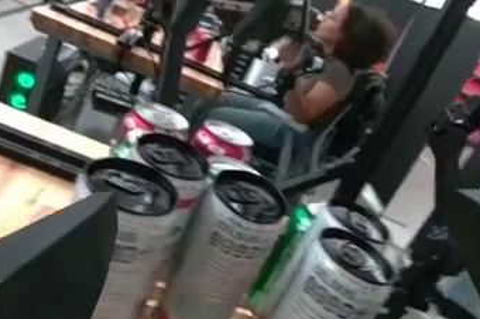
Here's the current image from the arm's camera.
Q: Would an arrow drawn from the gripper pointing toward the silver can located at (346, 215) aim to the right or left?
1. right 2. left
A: 1.
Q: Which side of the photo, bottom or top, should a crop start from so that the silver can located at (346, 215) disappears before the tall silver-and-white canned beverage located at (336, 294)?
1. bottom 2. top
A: 2.
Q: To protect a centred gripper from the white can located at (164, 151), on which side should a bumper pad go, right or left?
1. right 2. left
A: 2.
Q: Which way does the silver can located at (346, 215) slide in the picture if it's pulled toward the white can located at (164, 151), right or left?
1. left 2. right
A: 1.
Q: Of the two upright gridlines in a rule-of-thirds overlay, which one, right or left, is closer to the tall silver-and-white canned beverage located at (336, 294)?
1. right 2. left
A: 1.
